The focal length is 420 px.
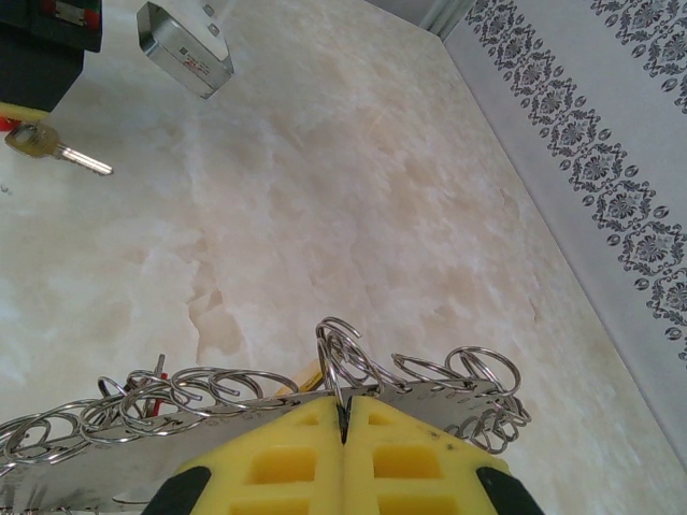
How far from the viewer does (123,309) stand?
0.704ft

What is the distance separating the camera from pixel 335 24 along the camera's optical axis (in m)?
0.532

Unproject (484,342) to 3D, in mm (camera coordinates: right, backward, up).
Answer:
(115, -344, -70)

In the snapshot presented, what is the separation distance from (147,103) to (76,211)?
109 mm

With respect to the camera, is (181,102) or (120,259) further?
(181,102)

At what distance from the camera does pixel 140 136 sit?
280 mm

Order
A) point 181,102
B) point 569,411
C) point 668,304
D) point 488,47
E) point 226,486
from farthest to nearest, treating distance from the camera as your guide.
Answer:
point 488,47 > point 668,304 > point 569,411 > point 181,102 > point 226,486

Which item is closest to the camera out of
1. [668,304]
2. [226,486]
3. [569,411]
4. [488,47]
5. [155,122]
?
[226,486]

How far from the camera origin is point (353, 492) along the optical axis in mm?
58

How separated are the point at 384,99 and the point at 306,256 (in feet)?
0.891

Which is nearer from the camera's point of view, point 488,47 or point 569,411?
point 569,411

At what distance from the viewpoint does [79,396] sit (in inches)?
7.24

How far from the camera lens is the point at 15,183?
22.1cm

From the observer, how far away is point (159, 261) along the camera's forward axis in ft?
0.783

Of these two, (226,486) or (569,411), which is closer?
(226,486)

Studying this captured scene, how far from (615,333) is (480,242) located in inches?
8.20

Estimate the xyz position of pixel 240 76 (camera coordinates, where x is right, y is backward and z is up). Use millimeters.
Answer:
(-90, -371, 158)

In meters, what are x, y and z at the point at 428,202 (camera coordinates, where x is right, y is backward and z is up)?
(0.083, -0.415, 0.054)

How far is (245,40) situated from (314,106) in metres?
0.094

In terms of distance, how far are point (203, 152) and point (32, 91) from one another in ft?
0.375

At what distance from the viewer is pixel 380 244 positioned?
0.344 m

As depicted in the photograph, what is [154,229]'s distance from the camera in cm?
24.8

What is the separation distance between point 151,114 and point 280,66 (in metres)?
0.163
